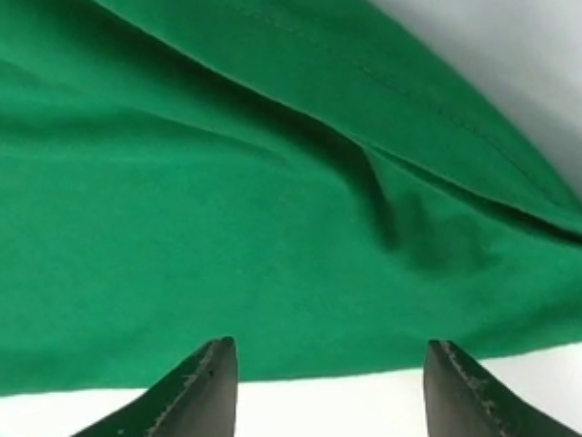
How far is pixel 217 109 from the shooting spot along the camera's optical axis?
0.186 metres

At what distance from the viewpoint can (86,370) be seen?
0.314 metres

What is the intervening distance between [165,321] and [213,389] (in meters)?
0.151

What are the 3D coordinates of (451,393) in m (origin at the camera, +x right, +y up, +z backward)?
(0.027, -0.029, -0.123)

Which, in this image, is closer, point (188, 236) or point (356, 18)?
point (356, 18)

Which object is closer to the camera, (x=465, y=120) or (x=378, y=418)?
(x=465, y=120)

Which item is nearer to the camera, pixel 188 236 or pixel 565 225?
pixel 565 225

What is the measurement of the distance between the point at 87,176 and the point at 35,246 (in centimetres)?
5.0

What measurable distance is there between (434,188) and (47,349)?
0.198 meters

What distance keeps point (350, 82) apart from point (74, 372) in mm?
207

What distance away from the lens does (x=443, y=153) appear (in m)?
0.165

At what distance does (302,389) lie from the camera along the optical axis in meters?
0.263

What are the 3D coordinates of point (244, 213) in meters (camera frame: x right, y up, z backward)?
(-0.013, 0.001, -0.218)

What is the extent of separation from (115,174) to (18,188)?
43 mm

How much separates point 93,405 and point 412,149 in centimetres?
23.1

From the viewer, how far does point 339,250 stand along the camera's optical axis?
0.210 metres

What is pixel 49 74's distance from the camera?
0.194m

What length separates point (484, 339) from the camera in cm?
21.3

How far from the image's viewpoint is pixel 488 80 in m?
0.165

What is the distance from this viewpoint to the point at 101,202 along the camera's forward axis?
0.783ft

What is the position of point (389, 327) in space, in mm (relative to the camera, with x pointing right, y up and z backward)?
(30, -33, -225)
